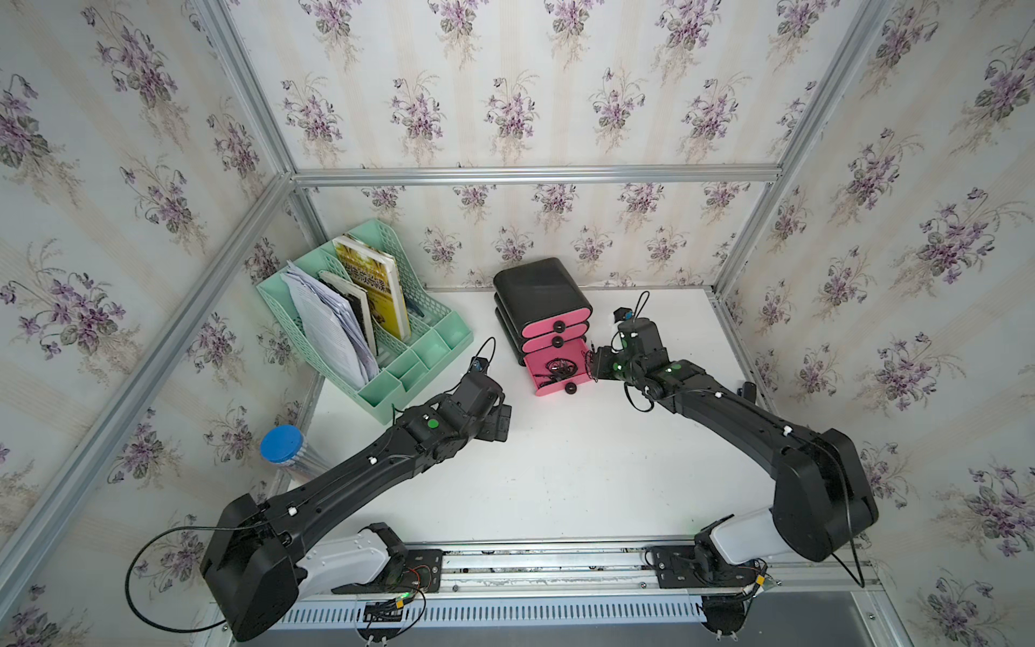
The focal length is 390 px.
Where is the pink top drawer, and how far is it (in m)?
(537, 329), 0.930 m
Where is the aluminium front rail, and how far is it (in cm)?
(588, 592), 73.2 cm
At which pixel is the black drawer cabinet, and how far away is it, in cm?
(526, 292), 99.7 cm
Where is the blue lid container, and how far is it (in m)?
(290, 451), 0.702 m
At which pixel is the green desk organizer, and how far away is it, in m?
(364, 313), 0.954 m
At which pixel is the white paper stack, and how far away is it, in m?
(339, 339), 0.862 m
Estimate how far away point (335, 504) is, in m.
0.449
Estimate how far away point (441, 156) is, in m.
0.955
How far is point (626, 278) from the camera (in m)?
1.262
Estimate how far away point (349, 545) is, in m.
0.579
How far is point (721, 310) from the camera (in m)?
1.232
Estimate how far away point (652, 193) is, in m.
1.040
